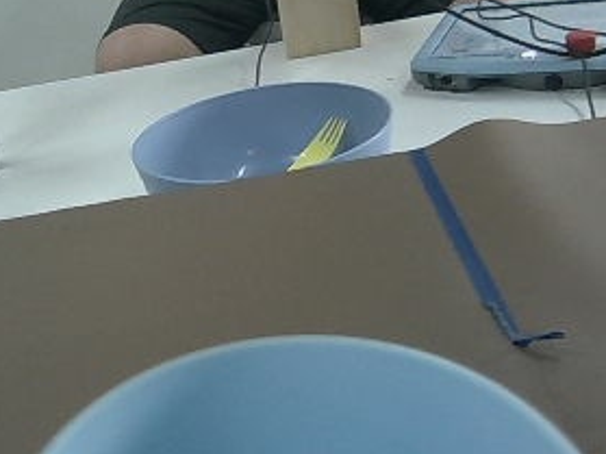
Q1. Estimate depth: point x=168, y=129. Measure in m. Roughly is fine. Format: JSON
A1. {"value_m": 0.78}

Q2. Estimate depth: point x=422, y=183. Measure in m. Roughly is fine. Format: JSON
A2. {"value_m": 0.61}

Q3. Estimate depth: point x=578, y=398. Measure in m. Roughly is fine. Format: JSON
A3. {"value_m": 0.41}

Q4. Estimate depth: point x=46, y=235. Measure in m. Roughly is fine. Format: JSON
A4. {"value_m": 0.62}

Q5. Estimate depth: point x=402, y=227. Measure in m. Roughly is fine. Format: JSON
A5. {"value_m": 0.56}

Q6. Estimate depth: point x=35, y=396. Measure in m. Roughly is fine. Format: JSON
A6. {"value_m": 0.46}

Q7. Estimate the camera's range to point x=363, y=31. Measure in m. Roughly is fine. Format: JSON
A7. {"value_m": 1.29}

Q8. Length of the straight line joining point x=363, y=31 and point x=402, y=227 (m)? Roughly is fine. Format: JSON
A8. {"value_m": 0.77}

